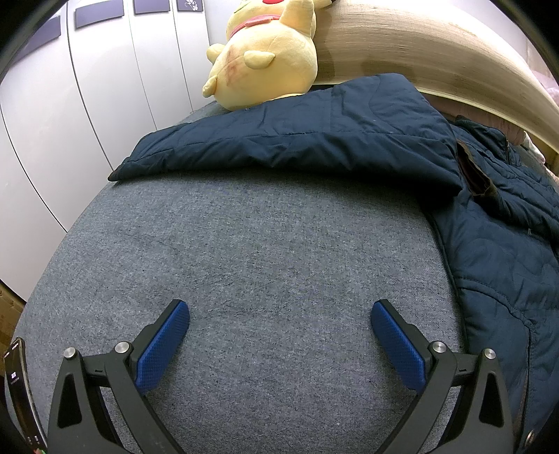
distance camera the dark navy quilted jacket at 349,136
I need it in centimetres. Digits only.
13.8
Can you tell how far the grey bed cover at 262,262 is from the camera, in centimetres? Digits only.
12.3
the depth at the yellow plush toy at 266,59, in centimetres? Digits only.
21.2
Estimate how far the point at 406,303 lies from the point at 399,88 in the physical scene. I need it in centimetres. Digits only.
20.4
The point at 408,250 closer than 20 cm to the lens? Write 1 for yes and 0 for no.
1
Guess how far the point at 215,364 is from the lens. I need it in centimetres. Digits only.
8.7
